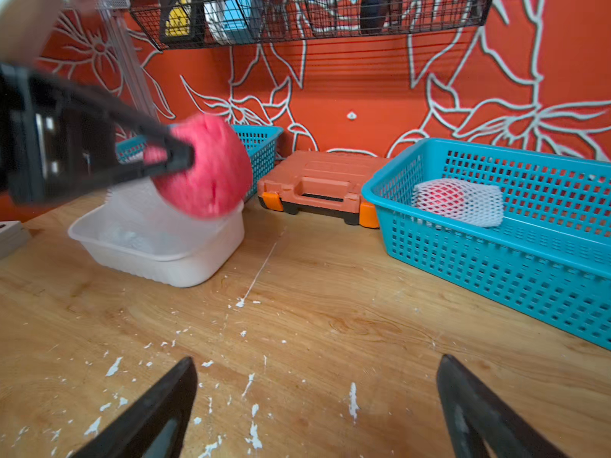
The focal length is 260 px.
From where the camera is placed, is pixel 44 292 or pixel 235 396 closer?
pixel 235 396

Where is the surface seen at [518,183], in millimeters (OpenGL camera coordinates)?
(351, 69, -402)

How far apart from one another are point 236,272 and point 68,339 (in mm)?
202

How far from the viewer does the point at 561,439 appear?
7.88 inches

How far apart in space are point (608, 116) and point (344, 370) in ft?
1.78

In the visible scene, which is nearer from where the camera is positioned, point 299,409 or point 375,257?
point 299,409

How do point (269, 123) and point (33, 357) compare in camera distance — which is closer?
point (33, 357)

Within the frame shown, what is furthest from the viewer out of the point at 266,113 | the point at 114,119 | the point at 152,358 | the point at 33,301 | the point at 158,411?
the point at 266,113

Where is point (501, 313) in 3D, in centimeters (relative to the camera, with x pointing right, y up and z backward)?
(23.3, -9.3, -29.3)

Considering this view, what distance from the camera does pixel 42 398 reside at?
270 mm

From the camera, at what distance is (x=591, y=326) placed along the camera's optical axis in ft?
0.79

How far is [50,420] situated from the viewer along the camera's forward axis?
0.833 ft

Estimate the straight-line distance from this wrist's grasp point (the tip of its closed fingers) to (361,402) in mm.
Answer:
179

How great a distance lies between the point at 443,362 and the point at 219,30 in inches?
20.67

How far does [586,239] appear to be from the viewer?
36.6cm

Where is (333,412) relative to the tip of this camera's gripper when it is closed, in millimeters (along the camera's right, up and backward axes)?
(20, -105, -137)

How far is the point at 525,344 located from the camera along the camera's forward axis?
0.861 feet

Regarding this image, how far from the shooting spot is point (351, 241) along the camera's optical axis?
0.42 meters

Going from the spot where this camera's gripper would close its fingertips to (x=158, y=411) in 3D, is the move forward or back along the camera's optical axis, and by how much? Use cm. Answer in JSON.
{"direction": "back", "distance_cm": 2.0}

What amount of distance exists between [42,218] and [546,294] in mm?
872

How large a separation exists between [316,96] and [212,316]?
0.47m

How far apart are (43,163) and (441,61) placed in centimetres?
53.9

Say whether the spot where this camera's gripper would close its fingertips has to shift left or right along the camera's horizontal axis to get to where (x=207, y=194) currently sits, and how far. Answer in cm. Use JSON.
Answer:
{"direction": "left", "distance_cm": 8.3}

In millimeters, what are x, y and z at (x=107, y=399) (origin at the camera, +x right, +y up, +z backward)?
(-192, -154, -264)

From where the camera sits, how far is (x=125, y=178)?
0.18 meters

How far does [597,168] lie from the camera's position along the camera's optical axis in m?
0.34

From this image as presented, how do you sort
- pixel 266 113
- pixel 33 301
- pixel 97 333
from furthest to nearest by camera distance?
pixel 266 113 → pixel 33 301 → pixel 97 333
